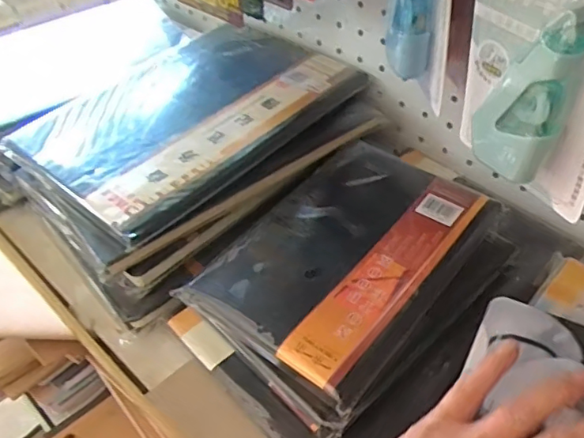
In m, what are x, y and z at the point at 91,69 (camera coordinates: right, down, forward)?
(-0.262, -0.196, 0.759)

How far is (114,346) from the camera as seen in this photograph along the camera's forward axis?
1.339ft

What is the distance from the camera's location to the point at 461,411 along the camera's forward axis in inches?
10.93

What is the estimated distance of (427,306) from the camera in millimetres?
346

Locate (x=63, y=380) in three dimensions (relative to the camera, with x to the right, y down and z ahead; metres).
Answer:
(-0.291, 0.207, 0.747)

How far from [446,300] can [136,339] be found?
214mm

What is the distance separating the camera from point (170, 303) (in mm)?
404

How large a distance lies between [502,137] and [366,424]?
0.180m

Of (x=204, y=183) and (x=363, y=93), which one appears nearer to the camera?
(x=204, y=183)

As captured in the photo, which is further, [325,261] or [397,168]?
[397,168]

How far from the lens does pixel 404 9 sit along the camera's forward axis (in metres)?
0.315

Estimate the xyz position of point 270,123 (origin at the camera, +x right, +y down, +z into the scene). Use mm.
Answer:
(-17, -77, 460)

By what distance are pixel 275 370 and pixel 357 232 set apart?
11.1 centimetres

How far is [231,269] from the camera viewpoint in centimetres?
37.8

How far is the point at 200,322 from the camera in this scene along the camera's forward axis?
39.0 centimetres

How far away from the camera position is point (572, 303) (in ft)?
1.148

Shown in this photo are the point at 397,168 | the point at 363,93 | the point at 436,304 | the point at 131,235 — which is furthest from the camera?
the point at 363,93

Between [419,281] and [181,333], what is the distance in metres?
0.165

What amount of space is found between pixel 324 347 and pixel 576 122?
0.587 ft

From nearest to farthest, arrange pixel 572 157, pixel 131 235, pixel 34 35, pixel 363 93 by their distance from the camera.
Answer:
1. pixel 572 157
2. pixel 131 235
3. pixel 363 93
4. pixel 34 35

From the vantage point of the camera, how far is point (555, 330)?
0.323 meters

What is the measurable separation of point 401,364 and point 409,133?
0.758 feet

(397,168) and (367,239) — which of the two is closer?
(367,239)
